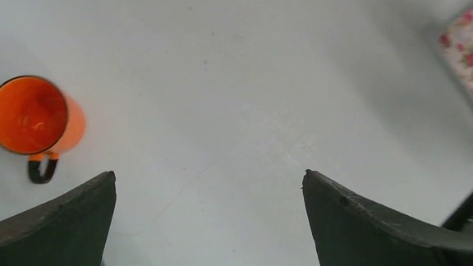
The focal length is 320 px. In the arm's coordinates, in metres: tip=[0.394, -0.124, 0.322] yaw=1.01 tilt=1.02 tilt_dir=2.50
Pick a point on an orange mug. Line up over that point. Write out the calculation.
Orange mug: pixel (30, 115)
Spot straight below the gripper: (184, 181)
Error right in the image: about -0.205 m
Error up in the image: about 0.090 m
Image right, in the arm's axes = (cos(yaw), sin(yaw)) = (cos(1.01), sin(1.01)) = (0.532, 0.847)
Image up, in the arm's axes = (-sin(yaw), cos(yaw)) = (-0.847, 0.532)
Move = error right * image right + error up * image up = -0.205 * (0.532, 0.847) + 0.090 * (-0.847, 0.532) = (-0.185, -0.126) m
New position = tip + move = (0.394, -0.124) + (-0.185, -0.126) = (0.209, -0.250) m
Distance to move = sqrt((-0.185)^2 + (-0.126)^2) = 0.224 m
Lined up before the move (within 0.02 m)? 0.224 >= 0.02, so no
